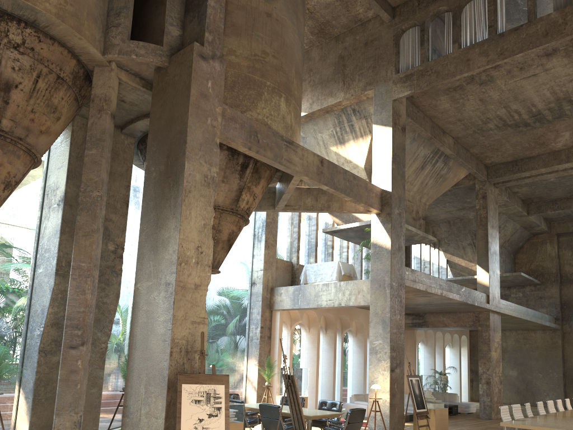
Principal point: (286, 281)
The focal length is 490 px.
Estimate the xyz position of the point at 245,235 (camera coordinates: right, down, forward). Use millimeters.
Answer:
(-5218, -5775, 62391)

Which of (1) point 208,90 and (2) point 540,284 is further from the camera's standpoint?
(2) point 540,284

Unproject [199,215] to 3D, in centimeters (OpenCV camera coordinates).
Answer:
(-129, -98, 728)

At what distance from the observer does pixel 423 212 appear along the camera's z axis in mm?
18244

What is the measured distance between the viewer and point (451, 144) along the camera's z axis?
16.4 metres

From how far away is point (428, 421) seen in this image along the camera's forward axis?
479 inches

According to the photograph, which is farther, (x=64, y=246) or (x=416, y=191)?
(x=416, y=191)

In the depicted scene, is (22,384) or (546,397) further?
(546,397)

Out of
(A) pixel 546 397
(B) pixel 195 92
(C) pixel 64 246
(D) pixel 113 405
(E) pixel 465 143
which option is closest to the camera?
(B) pixel 195 92

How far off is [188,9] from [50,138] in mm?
3127

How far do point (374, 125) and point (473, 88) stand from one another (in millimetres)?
2908

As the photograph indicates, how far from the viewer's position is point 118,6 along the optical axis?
7.82 meters

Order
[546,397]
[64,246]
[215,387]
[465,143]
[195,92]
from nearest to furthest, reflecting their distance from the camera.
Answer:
[215,387]
[195,92]
[64,246]
[465,143]
[546,397]

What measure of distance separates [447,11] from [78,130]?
31.8ft

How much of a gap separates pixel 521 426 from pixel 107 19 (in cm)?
1009

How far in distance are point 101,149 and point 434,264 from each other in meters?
20.2

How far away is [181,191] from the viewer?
23.3ft

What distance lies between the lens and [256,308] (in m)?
15.6

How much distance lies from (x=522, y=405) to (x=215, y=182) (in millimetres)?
23281

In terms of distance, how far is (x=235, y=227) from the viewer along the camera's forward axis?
1088cm

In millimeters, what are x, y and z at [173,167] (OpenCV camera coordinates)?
(-1695, -1702, 7356)

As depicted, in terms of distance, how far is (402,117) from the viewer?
44.5ft

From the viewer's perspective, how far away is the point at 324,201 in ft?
42.7
